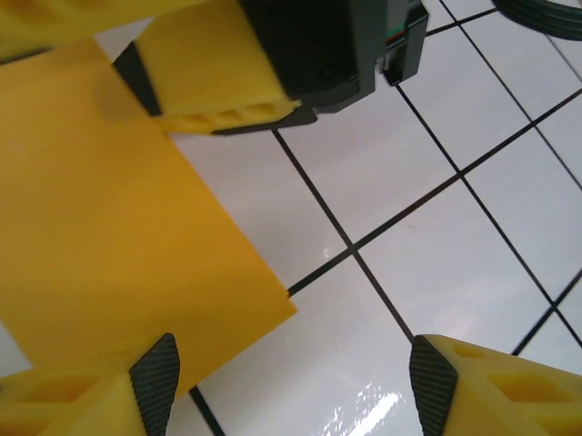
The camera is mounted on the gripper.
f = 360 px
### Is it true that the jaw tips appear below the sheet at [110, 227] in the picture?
yes

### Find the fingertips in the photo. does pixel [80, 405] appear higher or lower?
lower

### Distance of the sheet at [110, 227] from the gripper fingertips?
10.4 centimeters

